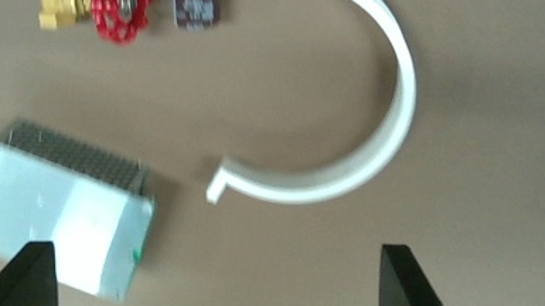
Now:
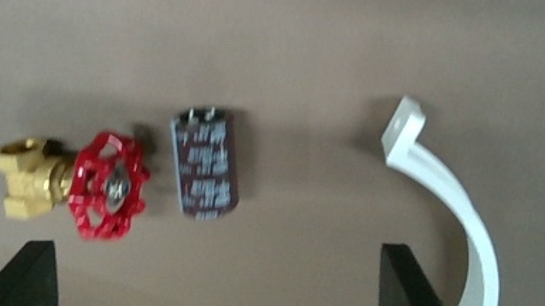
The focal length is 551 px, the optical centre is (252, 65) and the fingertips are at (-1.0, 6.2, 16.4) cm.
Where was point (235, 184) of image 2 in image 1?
[218, 4]
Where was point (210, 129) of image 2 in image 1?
out of view
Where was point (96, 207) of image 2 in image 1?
[111, 13]
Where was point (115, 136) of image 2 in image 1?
out of view
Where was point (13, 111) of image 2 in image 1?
out of view
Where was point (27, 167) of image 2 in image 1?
out of view
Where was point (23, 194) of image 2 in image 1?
[54, 9]
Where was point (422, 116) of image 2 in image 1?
out of view
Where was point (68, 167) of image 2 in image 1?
out of view
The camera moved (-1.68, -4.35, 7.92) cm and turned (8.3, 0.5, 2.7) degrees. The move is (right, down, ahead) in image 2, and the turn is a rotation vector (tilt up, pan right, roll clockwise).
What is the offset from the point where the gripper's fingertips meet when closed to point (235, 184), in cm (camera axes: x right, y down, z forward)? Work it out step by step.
In image 1: (218, 4)
Lens distortion: small
Corrected for the turn = (218, 4) rotated by (-8.3, -0.5, -2.7) degrees = (212, 86)
Shift in y = 86 - 184 = -98 px
Pixels from centre = 86 - 65 = 21 px
Depth = (focal length × move down - pixels from centre × move ahead) / shift = (551 × (-4.35) - 21 × 7.92) / (-98) = (-2396.85 - 166.32) / (-98) = -2563.17 / (-98) = 26.2 cm
Right of the camera = (x - centre x) × depth / focal length = (235 - 252) × 26.2 / 551 = -0.8 cm
Down from the camera = (y - centre y) × depth / focal length = (184 - 65) × 26.2 / 551 = 5.7 cm
Offset = (right, down, depth) - fingertips = (-0.8, 5.7, 26.2) - (-1.0, 6.2, 16.4) = (0.2, -0.5, 9.8) cm
If I closed now, would that point be between the fingertips? no
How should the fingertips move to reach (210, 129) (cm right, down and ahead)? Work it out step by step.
In image 1: out of view, so can't triangulate
Estimated depth ≈ 24.8 cm
Right of the camera = (x - centre x) × depth / focal length = (210 - 252) × 24.8 / 551 = -1.9 cm
Down from the camera = (y - centre y) × depth / focal length = (129 - 65) × 24.8 / 551 = 2.9 cm
Offset = (right, down, depth) - fingertips = (-1.9, 2.9, 24.8) - (-1.0, 6.2, 16.4) = (-0.9, -3.3, 8.4) cm
If I closed now, would that point be between the fingertips? no
